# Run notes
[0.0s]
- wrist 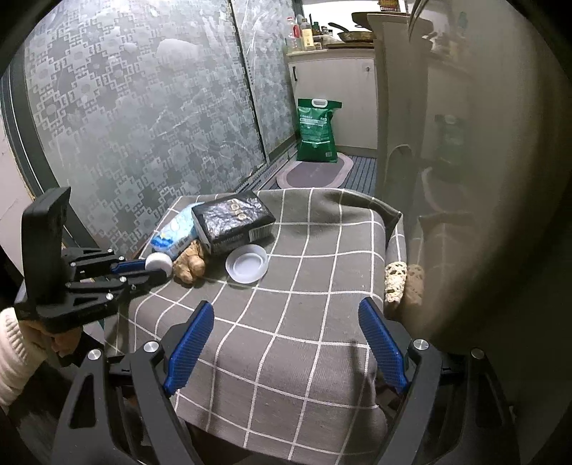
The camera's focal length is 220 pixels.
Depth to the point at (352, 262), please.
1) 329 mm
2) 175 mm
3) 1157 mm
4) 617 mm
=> 2
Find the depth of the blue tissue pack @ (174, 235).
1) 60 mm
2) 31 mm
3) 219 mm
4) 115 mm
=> 3
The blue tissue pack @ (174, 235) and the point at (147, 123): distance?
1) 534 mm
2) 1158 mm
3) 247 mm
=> 1
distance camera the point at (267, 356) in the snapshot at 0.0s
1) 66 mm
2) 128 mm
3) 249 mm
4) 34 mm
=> 2
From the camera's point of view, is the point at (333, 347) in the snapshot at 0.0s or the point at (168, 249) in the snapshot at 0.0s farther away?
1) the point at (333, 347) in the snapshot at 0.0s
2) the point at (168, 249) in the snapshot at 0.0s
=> 2
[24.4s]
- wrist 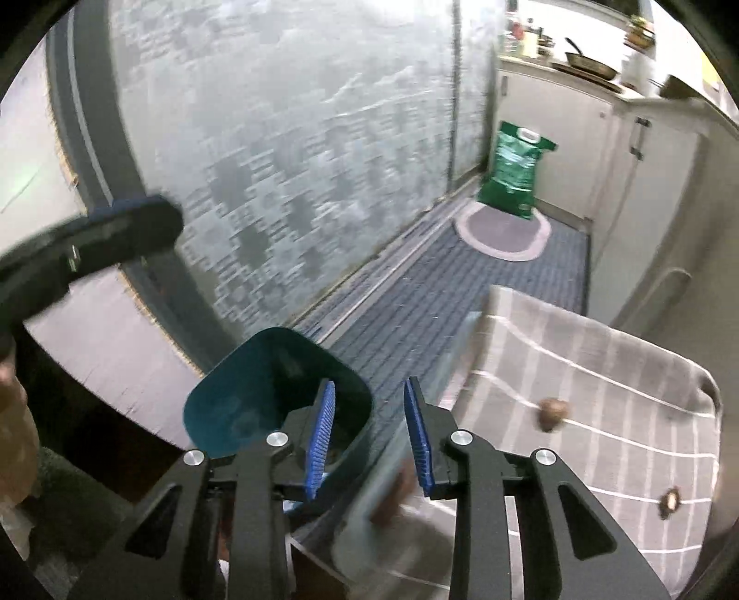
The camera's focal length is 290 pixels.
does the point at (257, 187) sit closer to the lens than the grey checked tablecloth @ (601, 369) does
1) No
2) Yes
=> 1
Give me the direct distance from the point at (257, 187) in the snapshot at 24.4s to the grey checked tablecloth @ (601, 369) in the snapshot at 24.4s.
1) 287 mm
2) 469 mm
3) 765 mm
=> 2
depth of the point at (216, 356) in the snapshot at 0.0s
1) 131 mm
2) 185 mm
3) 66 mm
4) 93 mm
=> 1
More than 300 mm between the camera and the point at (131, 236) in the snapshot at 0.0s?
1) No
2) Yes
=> 2
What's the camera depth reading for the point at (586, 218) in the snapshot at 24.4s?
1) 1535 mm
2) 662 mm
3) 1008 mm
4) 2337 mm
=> 3
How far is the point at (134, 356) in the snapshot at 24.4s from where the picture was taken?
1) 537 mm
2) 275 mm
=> 2
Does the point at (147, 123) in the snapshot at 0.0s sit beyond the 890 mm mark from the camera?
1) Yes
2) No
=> 2
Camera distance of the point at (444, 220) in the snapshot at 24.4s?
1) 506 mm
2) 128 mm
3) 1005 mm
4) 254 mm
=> 3
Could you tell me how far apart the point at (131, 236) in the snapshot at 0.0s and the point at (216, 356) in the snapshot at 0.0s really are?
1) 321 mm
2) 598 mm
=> 2
